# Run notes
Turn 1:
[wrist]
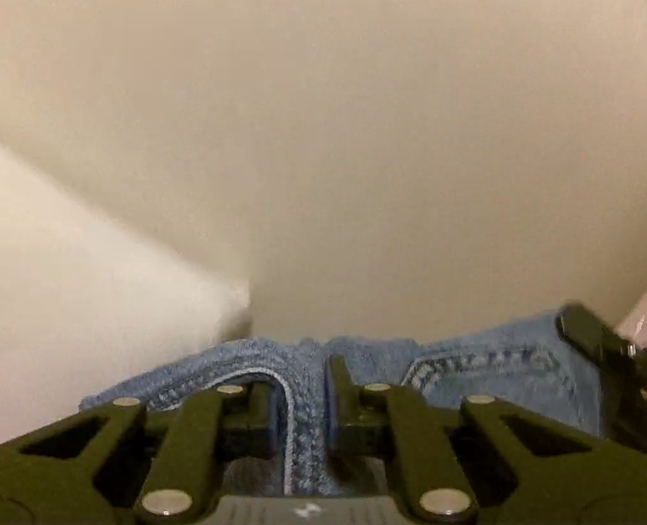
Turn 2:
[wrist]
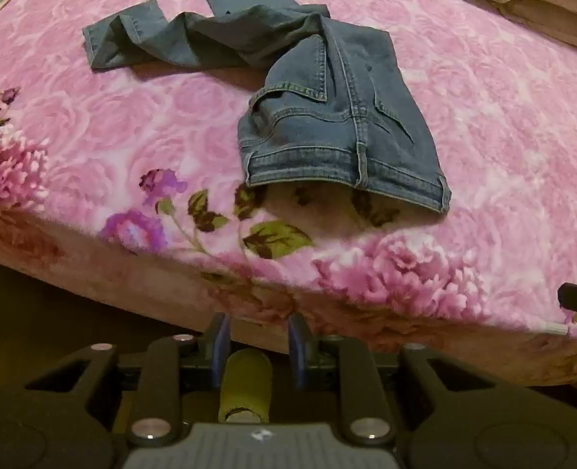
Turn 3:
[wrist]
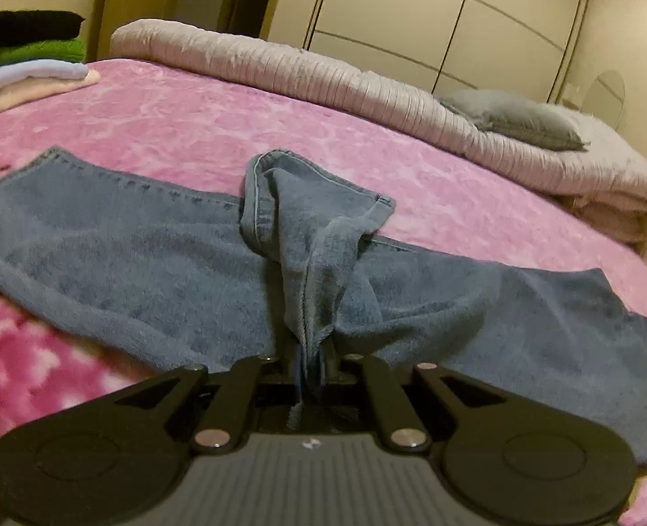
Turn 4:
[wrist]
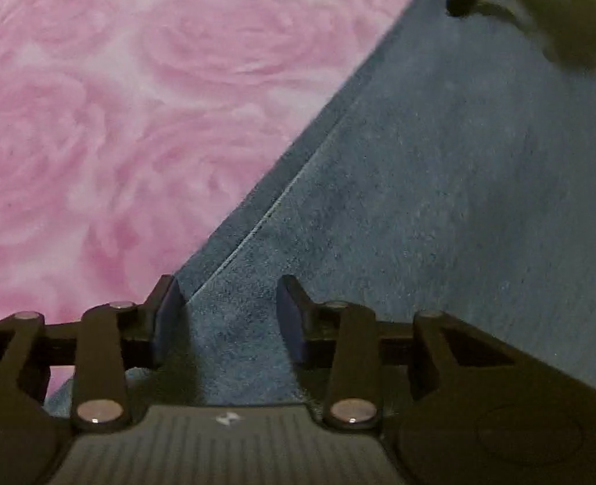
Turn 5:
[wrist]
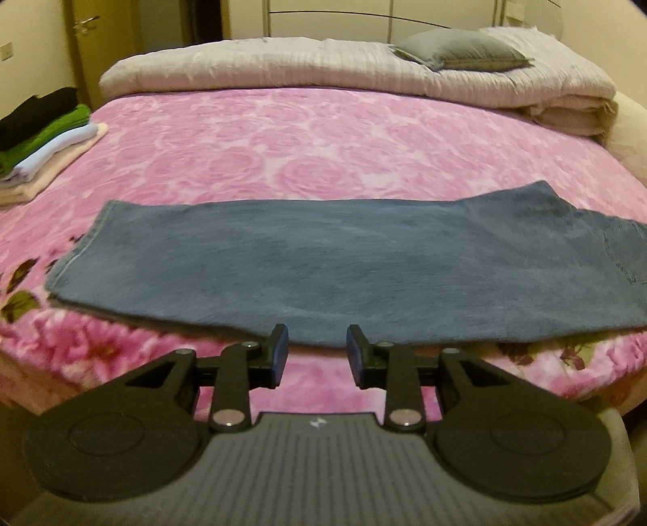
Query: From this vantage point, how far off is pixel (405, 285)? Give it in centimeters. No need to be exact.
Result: 24 centimeters.
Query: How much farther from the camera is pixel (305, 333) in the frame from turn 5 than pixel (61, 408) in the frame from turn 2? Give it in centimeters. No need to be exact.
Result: 15 centimeters.
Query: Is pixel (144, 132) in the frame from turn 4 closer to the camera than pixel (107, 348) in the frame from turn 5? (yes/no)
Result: Yes.
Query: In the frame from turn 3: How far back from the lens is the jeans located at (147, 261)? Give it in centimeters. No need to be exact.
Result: 16 centimeters.
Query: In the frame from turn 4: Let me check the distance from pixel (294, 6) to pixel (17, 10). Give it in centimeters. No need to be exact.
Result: 19 centimeters.
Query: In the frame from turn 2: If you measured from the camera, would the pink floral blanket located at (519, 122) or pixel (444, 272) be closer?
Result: Pixel (444, 272).
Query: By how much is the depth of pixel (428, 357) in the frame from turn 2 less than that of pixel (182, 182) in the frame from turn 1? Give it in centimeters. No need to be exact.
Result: 47 centimeters.
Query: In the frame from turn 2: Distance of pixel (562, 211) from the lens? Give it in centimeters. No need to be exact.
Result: 50 centimeters.
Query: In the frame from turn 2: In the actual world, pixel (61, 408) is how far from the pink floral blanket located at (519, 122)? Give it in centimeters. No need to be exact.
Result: 74 centimeters.
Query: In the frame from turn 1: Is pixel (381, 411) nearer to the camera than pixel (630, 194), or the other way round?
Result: Pixel (381, 411).
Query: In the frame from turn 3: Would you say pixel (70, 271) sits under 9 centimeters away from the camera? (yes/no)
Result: No.
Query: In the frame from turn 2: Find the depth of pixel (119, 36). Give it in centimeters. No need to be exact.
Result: 48 centimeters.
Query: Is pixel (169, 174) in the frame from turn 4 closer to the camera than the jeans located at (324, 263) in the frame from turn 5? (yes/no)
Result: Yes.
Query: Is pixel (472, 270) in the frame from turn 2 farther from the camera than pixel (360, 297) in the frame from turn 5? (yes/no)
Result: Yes.
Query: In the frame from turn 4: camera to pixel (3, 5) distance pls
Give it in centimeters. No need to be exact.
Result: 22 centimeters.
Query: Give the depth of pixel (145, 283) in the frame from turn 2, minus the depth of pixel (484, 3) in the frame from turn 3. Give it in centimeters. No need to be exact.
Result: -99 centimeters.
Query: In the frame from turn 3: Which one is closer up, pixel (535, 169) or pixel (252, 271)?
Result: Pixel (252, 271).
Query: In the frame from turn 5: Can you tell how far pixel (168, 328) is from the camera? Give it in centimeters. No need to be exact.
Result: 23 centimeters.
